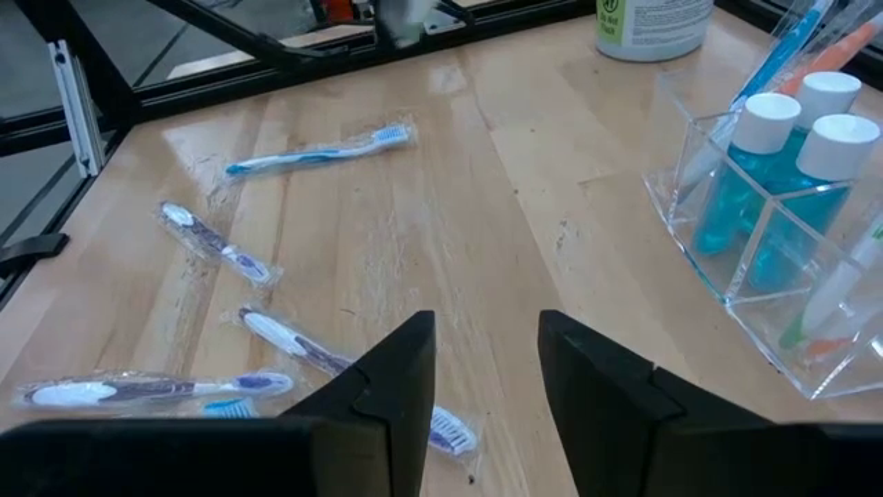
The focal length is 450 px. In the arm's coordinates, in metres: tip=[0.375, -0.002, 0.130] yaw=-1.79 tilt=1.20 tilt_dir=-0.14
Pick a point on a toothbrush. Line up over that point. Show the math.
Toothbrush: pixel (391, 137)
Where the gripper would land: below the image
Error right in the image ≈ -0.080 m
Error up in the image ≈ 0.308 m
Image right, in the arm's axes = (cos(yaw), sin(yaw)) = (cos(-1.79), sin(-1.79)) = (-0.217, -0.976)
Image up, in the arm's axes = (-sin(yaw), cos(yaw)) = (0.976, -0.217)
Move = error right × image right + error up × image up = -0.080 × (-0.217, -0.976) + 0.308 × (0.976, -0.217) = (0.318, 0.011) m
Target = tip + move = (0.375, -0.002) + (0.318, 0.011) = (0.693, 0.009) m
Length of the move = √(0.318² + 0.011²) = 0.318 m
Lined up before moving (within 0.02 m)? 0.318 ≥ 0.02, so no
